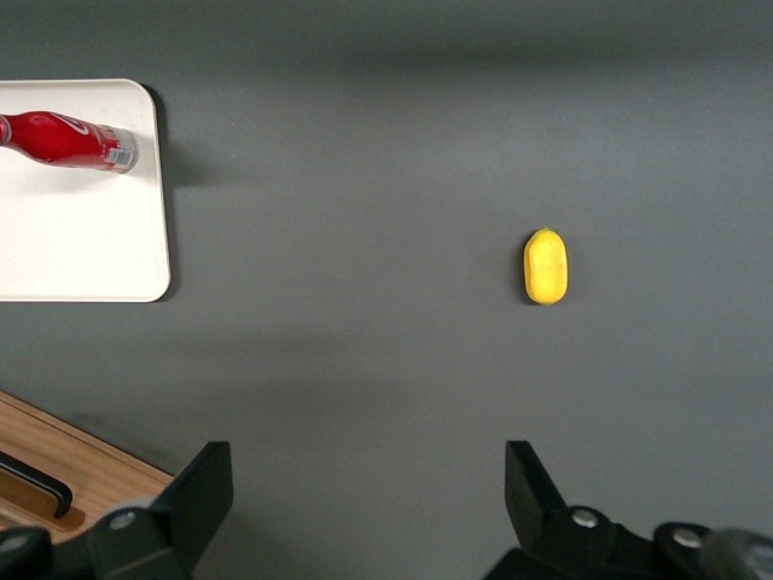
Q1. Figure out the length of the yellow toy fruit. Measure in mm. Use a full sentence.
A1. The object referred to as the yellow toy fruit is roughly 85 mm long.

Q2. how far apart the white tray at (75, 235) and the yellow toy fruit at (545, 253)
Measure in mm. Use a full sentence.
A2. Measured in 3D, the distance from the white tray at (75, 235) to the yellow toy fruit at (545, 253) is 574 mm.

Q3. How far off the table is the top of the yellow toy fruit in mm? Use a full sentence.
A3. Measured up from the table, the highest point of the yellow toy fruit is at 52 mm.

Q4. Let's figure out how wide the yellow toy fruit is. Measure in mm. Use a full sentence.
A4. A gripper closing on the yellow toy fruit needs an opening of about 46 mm.

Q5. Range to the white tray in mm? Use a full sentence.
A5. The depth of the white tray is 581 mm.

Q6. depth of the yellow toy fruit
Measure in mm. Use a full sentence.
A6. In camera coordinates, the yellow toy fruit has a depth of 517 mm.

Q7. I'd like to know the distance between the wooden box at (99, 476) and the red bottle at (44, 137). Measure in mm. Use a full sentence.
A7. A straight line from the wooden box at (99, 476) to the red bottle at (44, 137) would be 405 mm long.

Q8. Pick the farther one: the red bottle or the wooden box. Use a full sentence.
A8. Of the red bottle and the wooden box, the one with the larger depth is the wooden box.

